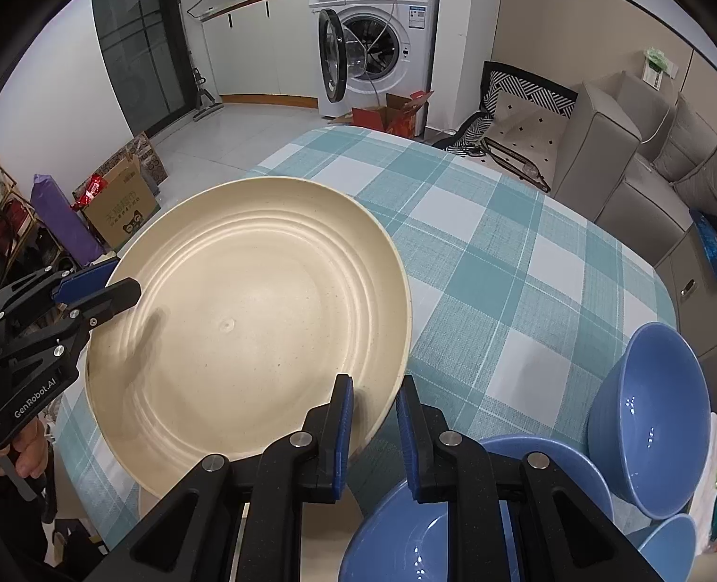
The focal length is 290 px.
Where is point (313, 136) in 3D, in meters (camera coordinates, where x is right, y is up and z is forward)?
(-0.081, 0.273, 0.454)

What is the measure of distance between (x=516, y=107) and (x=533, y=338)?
166.7 cm

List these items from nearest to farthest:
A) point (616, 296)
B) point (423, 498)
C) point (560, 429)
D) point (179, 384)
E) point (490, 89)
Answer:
point (423, 498) < point (179, 384) < point (560, 429) < point (616, 296) < point (490, 89)

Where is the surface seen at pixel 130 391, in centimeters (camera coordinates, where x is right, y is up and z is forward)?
(-14.8, -6.0, 13.4)

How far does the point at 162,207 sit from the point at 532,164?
72.24 inches

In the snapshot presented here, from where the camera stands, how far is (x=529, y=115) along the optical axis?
1223 millimetres

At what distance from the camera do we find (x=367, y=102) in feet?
3.958

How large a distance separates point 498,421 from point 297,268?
0.649 ft

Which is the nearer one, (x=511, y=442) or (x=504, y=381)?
(x=511, y=442)

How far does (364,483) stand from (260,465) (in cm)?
16.0

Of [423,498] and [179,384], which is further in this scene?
[179,384]

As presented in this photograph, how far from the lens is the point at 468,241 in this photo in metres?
0.308

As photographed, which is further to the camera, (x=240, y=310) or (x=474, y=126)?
(x=474, y=126)

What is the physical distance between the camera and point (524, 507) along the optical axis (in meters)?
0.050

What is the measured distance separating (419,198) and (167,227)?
0.286 meters

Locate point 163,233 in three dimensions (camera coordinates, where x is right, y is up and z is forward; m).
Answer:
(-0.141, 0.044, 0.173)

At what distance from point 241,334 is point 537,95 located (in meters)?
1.790

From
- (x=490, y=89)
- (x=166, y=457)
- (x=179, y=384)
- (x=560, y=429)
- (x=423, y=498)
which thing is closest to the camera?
(x=423, y=498)

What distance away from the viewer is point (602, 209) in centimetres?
74.0

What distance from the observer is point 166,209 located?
1.118m

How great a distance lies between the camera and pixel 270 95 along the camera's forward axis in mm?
1625

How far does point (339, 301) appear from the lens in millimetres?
160

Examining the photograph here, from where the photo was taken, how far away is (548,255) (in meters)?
0.295
